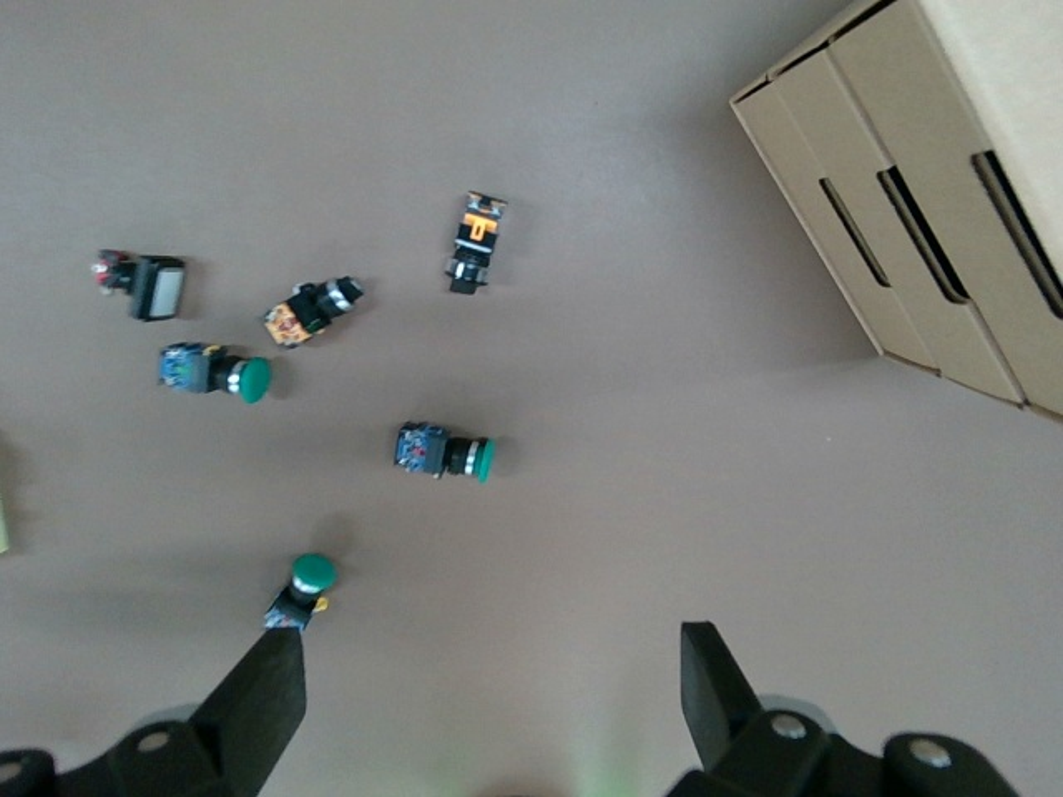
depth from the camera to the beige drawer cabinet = 301 mm.
